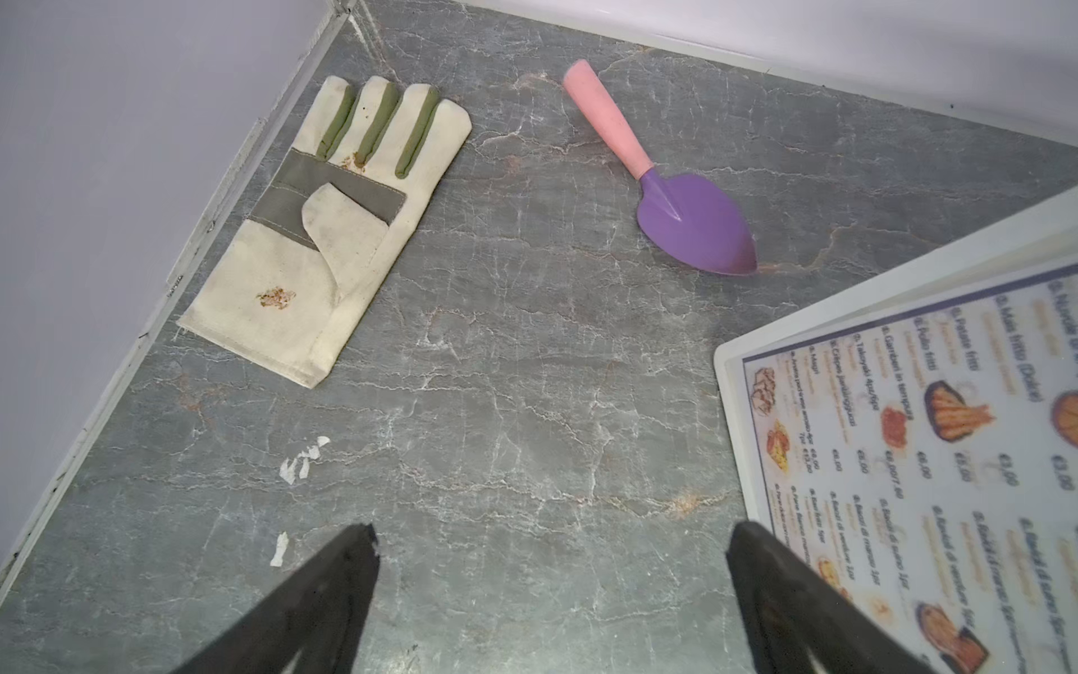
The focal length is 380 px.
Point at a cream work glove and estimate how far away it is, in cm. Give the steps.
Pixel: (289, 288)
Edges: (246, 358), (412, 84)
Span in pixels = √((412 - 246)² + (358 - 84)²) = 320 px
True span ≈ 25.6 cm
Distance from the camera = focal length · true span / span in pixels = 380 · 25.6 / 320 = 30.4 cm
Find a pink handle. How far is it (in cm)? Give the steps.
Pixel: (581, 82)
Edges: (570, 67), (643, 174)
Span in pixels = √((643 - 570)² + (174 - 67)²) = 130 px
True span ≈ 10.1 cm
Distance from the camera = focal length · true span / span in pixels = 380 · 10.1 / 130 = 29.5 cm
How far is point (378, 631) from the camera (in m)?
0.24
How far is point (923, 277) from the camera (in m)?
0.15
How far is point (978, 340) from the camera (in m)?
0.13
